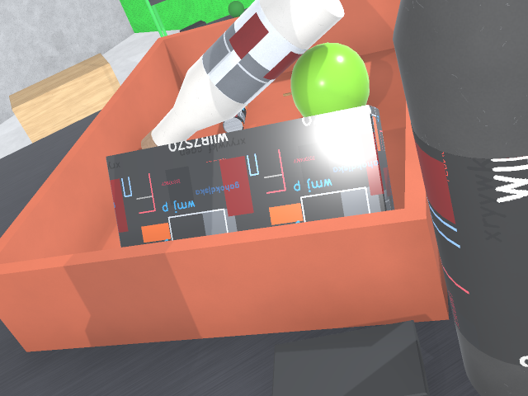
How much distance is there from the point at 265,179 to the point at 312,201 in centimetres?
3.4

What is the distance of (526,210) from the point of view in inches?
8.61

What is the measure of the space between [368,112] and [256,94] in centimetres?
20.0

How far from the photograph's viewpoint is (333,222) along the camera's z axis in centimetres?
33.5

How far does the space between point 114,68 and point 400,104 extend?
11.864 ft

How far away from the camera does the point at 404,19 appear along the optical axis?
212 mm

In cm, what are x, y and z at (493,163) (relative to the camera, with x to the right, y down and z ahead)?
(7.8, -1.2, 21.1)

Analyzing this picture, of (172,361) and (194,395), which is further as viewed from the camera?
(172,361)

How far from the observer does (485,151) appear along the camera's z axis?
8.26 inches

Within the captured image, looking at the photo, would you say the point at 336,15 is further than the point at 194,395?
Yes

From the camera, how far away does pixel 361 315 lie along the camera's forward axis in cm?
36.5

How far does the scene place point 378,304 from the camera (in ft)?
1.17

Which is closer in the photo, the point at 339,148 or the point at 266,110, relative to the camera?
the point at 339,148

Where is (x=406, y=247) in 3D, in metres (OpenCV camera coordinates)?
(0.075, 0.026, 0.327)

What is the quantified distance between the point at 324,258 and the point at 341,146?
7.4 centimetres

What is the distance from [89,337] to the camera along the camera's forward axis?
428 millimetres

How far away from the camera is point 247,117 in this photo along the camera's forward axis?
64.5 centimetres
